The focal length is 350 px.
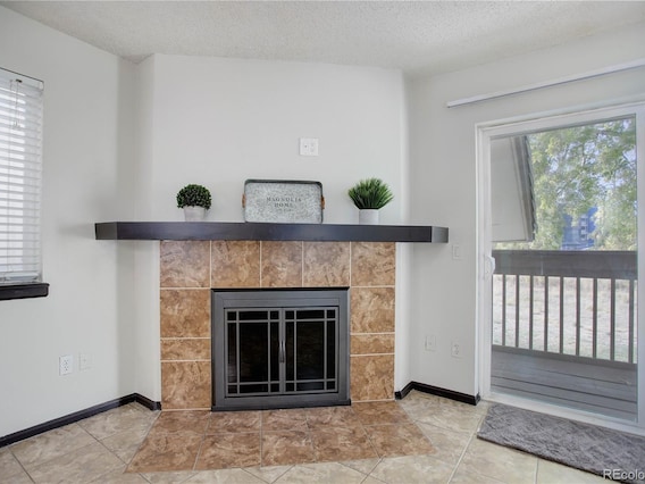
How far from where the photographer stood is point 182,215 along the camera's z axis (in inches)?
85.9

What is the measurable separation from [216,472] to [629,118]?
9.35 ft

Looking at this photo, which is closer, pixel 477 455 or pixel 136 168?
pixel 477 455

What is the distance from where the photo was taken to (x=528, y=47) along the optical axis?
2115 millimetres

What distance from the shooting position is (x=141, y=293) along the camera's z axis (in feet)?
7.32

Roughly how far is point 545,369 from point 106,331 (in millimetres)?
2823

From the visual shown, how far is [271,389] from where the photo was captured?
87.0 inches

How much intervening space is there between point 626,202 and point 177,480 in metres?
2.73

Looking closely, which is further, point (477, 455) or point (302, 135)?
point (302, 135)

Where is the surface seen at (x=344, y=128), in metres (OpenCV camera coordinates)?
(0.14, -0.76, 2.32)

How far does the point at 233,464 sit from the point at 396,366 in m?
1.21

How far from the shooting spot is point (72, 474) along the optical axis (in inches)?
60.9

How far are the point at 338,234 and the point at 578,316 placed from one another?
1.57 m

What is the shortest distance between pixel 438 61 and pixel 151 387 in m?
2.80

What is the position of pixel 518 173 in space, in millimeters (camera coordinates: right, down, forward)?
(1292, -455, 2331)

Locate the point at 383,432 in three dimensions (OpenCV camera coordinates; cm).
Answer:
(33, 106, 194)

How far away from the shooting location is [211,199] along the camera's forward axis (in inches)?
85.8

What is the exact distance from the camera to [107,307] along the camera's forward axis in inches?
84.7

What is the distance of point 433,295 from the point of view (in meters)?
2.48

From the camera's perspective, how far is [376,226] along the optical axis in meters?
2.10
